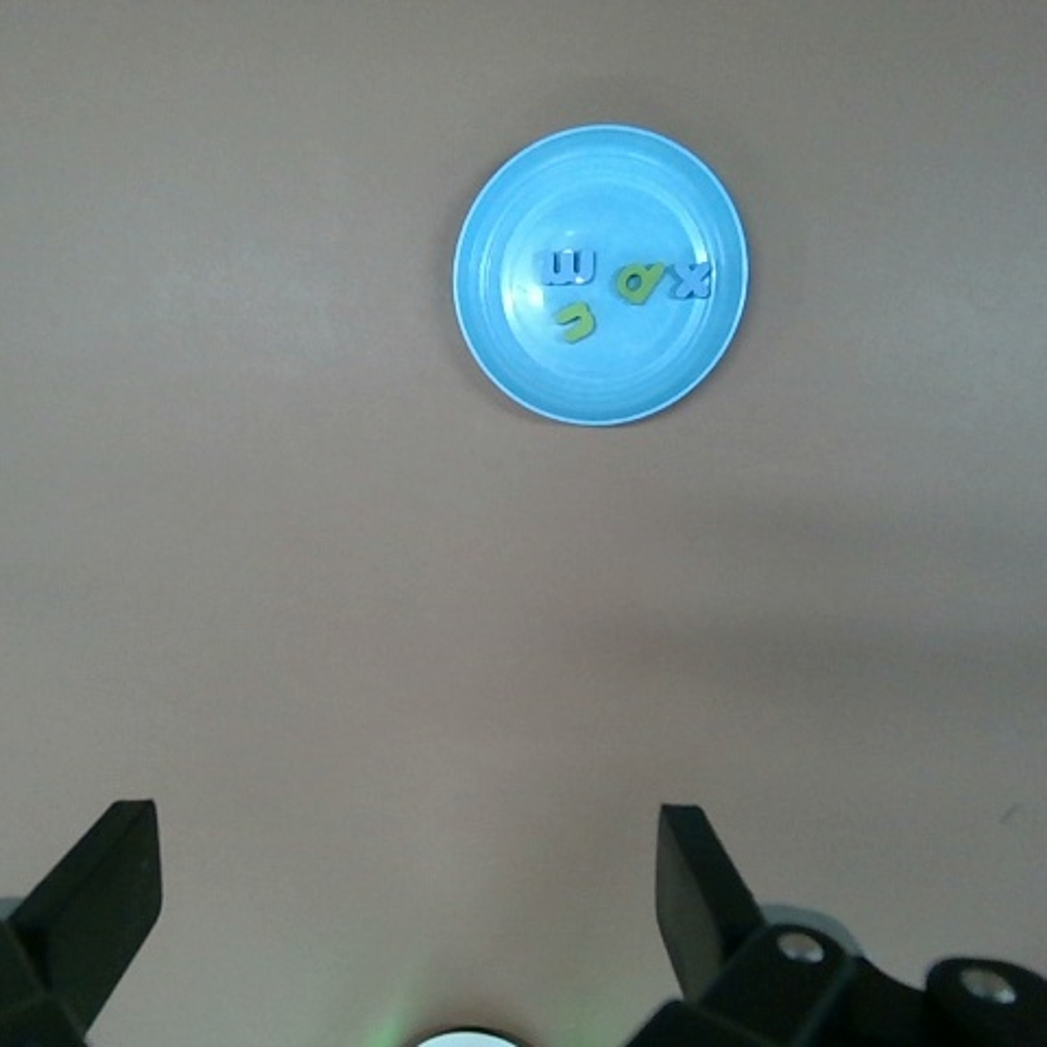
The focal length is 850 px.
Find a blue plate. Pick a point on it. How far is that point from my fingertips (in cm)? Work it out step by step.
Where the fingertips would meet: at (407, 852), depth ≈ 16.4 cm
Blue plate: at (607, 382), depth ≈ 60.1 cm
Ahead = object depth - fingertip depth = 60.1 - 16.4 = 43.7 cm
Right of the fingertips ≈ 11.5 cm
Down from the fingertips ≈ -16.9 cm
Total distance = sqrt(ahead^2 + right^2 + down^2) = sqrt(43.7^2 + 11.5^2 + (-16.9)^2) = 48.2 cm
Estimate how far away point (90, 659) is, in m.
0.689
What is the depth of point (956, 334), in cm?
58.2
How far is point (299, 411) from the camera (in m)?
0.637
